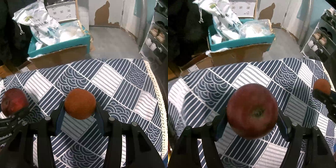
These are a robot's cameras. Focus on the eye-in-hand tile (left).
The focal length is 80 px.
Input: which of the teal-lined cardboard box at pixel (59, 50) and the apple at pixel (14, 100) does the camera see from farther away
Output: It's the teal-lined cardboard box.
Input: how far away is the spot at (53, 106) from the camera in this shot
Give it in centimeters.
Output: Close to 19.5 centimeters.
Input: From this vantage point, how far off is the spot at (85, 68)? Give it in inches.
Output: Approximately 8.8 inches.
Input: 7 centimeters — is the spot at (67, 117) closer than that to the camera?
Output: No.
